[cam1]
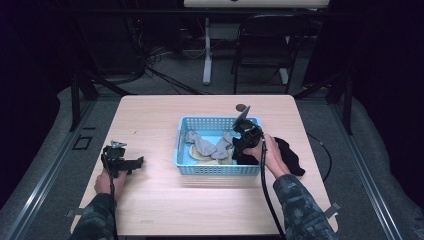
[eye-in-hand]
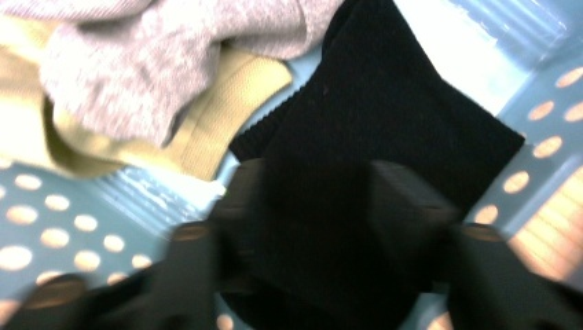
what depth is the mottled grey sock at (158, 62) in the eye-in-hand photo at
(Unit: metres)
roughly 0.10 meters
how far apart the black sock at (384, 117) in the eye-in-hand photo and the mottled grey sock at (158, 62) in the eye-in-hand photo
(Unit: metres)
roughly 0.08 meters
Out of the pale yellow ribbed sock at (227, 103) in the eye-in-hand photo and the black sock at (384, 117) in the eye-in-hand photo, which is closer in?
the black sock
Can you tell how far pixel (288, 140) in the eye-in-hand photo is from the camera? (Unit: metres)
roughly 0.12 meters
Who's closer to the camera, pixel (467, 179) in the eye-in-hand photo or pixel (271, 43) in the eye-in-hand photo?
pixel (467, 179) in the eye-in-hand photo
